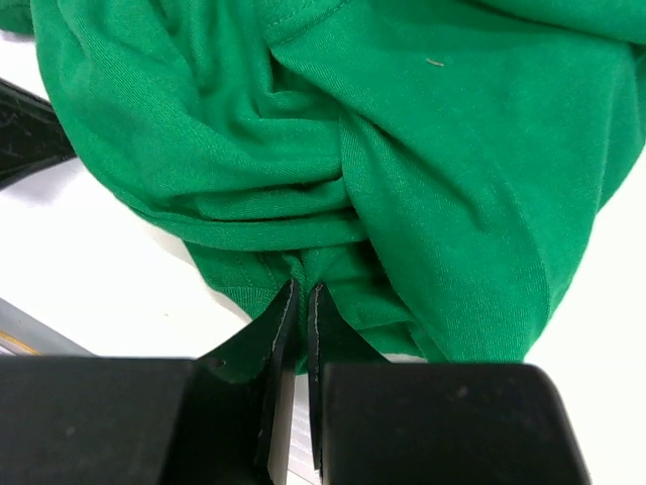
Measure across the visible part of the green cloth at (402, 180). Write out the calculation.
True size ≈ 18.8 cm
Edge pixels: (99, 180), (622, 180)
Size in the image = 622 − 99 = 523 px
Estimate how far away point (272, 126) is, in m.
0.13
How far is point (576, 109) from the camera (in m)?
0.11
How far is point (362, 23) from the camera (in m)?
0.12
